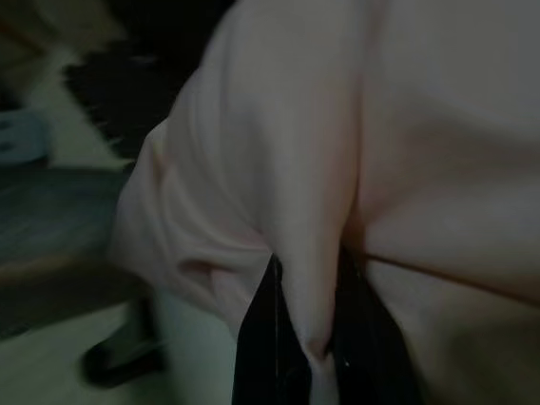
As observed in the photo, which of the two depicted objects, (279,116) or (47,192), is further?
(47,192)

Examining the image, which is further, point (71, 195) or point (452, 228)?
point (71, 195)

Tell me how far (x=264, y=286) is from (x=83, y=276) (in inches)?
6.43

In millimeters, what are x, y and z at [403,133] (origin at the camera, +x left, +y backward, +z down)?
(-30, -86, -16)

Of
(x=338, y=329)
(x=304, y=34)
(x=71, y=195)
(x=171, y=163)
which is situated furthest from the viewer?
(x=71, y=195)

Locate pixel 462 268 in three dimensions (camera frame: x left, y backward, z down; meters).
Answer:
(-0.040, -0.079, 0.014)

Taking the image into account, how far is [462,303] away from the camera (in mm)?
78

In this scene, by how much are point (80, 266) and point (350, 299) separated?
17.3cm

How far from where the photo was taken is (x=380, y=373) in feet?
0.21

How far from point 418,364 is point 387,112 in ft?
0.18

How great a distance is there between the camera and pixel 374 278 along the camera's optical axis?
8.2 cm

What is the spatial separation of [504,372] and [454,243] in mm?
26

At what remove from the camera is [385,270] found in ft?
0.27

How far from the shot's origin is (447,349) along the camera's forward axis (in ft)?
0.25

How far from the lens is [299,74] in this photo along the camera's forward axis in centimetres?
10.0

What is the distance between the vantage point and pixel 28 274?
19.5 cm

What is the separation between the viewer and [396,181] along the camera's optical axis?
0.287 feet

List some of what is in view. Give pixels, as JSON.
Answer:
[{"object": "pink pillow fabric", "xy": [428, 161]}]
